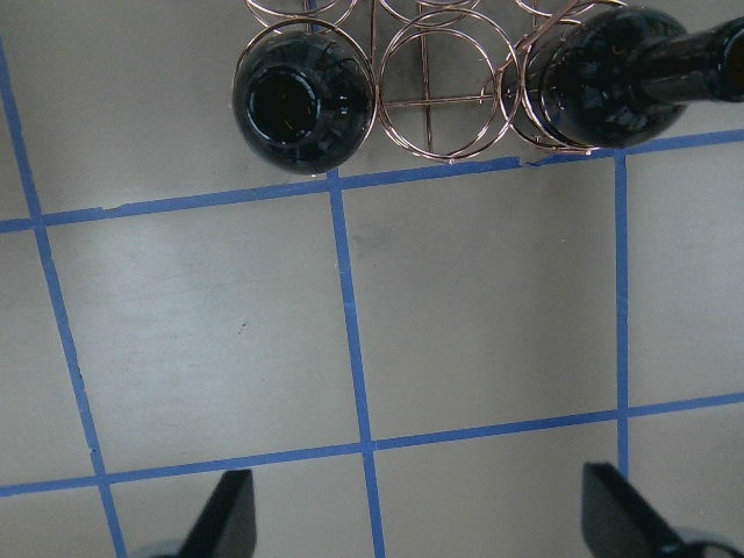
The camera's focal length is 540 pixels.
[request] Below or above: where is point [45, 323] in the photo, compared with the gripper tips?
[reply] above
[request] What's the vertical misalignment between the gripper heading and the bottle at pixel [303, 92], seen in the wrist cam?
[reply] up by 4.7 inches
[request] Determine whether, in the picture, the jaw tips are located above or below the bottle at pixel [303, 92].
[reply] below
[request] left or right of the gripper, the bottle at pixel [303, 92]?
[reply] left
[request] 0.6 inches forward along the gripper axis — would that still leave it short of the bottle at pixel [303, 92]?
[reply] yes
